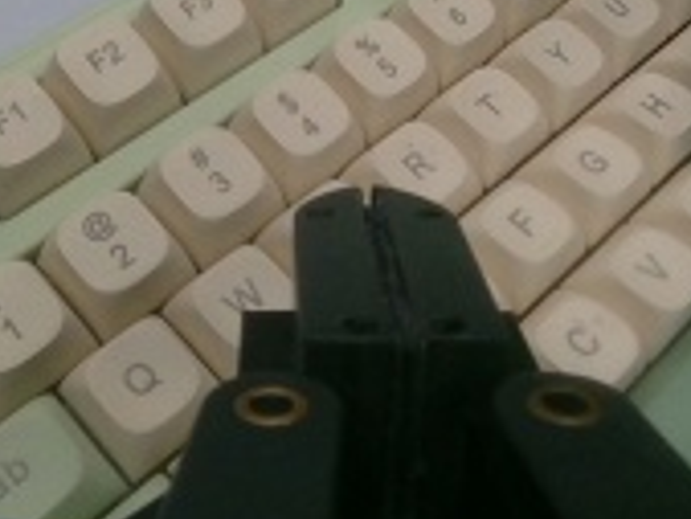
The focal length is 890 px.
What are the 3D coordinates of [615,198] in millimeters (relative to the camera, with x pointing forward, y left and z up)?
(152, -45, 10)

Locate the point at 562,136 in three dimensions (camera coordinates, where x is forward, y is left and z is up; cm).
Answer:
(15.9, -3.8, 2.2)

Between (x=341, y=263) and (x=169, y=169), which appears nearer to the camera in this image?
(x=341, y=263)

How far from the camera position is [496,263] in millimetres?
143

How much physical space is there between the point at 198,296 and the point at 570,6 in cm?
9.6

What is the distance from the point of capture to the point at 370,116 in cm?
15.3

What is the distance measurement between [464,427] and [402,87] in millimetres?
88

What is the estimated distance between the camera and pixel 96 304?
0.126m

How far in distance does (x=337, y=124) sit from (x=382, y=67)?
15 mm

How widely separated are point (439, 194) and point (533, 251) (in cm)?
1.8

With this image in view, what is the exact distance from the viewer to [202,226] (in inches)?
5.33

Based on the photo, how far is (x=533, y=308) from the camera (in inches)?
5.66

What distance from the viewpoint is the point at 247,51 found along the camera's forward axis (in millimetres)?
155

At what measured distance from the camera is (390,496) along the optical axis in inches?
3.08

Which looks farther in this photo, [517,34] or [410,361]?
[517,34]

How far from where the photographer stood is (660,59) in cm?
17.2

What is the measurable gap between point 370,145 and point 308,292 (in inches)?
2.98

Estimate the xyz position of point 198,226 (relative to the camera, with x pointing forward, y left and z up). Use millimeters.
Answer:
(135, 23, 5)

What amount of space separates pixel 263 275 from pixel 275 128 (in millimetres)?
26

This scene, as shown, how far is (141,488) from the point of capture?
12.2cm

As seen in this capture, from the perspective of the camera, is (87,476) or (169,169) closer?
(87,476)

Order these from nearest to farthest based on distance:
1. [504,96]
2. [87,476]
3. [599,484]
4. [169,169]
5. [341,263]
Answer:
[599,484]
[341,263]
[87,476]
[169,169]
[504,96]

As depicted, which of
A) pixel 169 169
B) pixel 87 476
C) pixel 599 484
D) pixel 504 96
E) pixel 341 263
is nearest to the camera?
pixel 599 484
